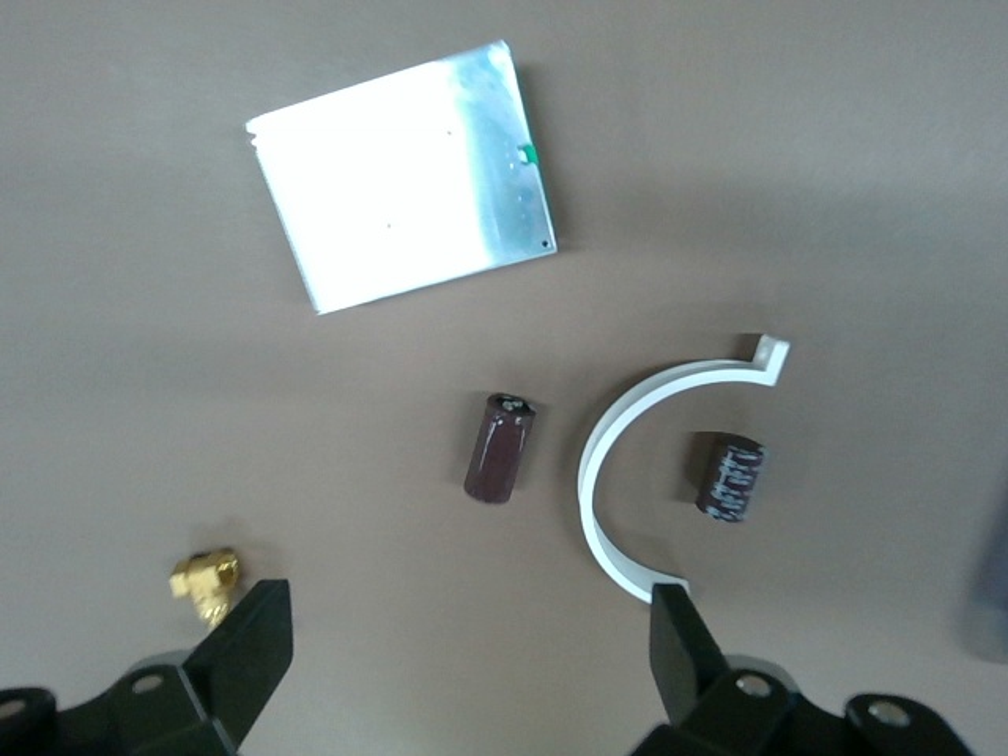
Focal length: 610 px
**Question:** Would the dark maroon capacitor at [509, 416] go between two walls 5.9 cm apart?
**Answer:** yes

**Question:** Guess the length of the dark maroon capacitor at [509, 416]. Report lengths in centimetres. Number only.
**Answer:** 6.6

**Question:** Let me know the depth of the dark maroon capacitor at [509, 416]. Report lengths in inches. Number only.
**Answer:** 13.9

